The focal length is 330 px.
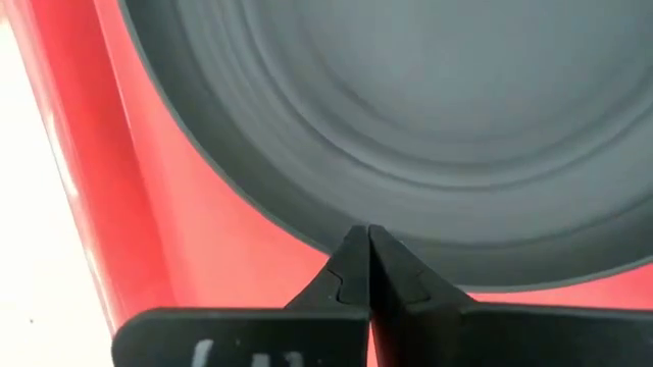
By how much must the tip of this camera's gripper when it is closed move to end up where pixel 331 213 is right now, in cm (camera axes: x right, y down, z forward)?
(-1.0, -0.9, 1.3)

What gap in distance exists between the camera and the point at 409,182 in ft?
0.417

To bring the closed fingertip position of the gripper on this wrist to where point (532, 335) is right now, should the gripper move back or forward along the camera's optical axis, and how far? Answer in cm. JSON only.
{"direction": "back", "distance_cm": 7.4}

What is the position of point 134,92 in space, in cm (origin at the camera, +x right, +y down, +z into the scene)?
(-8.4, -4.1, 14.2)

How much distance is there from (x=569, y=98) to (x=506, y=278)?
7.3 cm

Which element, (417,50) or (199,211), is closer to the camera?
(417,50)

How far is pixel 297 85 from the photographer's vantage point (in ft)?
0.406

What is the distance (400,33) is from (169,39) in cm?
8.2

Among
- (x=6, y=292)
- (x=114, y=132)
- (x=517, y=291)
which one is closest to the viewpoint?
(x=517, y=291)

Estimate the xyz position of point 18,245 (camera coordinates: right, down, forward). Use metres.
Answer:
(-0.152, 0.028, 0.161)

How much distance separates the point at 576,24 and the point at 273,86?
11.6 cm

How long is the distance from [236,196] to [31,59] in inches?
3.49

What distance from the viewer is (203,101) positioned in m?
0.118

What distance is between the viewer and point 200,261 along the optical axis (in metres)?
0.156

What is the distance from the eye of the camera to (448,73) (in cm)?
12.6

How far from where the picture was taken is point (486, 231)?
12.6 cm

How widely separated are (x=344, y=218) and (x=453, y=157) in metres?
0.049

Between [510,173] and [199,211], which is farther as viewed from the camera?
[199,211]

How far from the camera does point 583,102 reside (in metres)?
0.125

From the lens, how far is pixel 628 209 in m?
0.118

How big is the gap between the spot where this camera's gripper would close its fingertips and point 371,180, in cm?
2.8

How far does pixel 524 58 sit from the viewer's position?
12.5 cm

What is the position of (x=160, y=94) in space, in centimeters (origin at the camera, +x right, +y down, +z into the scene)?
(-5.7, -3.2, 11.2)

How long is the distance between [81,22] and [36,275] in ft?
0.405

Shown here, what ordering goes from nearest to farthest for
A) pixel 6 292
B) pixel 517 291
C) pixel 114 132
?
pixel 517 291
pixel 114 132
pixel 6 292

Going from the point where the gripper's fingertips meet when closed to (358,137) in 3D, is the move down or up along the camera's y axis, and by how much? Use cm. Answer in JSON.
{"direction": "up", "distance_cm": 3.8}

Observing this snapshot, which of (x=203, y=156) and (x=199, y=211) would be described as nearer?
(x=203, y=156)
